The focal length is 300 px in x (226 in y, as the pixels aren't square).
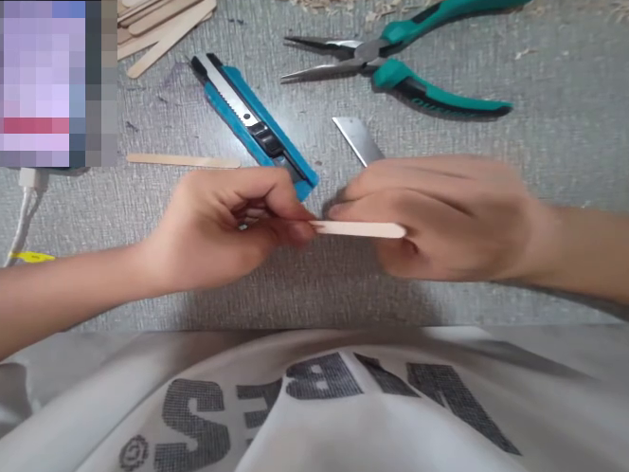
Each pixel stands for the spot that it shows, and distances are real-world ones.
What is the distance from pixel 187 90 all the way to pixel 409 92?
0.16m

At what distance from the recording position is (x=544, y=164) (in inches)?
10.57

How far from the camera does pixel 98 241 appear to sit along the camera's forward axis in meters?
0.22

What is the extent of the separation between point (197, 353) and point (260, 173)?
19.8cm

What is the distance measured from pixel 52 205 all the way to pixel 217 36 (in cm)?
21.7

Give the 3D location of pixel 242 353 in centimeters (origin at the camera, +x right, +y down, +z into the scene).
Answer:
(-5.2, 11.1, 21.9)

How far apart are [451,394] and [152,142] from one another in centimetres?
29.4

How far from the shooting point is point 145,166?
211 millimetres

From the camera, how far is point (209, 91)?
19.9 cm

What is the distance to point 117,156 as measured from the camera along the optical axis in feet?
0.68

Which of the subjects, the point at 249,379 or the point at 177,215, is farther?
the point at 249,379

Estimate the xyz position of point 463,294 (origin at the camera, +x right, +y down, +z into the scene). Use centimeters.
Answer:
(10.7, 5.9, 28.3)

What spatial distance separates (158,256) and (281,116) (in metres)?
0.16

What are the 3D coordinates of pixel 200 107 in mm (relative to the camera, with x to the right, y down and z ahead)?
(-84, -129, 209)

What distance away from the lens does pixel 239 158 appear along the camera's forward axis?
223 mm

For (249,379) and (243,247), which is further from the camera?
(249,379)

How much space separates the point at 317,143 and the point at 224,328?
212 millimetres

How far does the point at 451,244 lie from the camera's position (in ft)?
0.48

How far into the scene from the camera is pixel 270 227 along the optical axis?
0.584 ft

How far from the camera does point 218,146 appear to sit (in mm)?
218
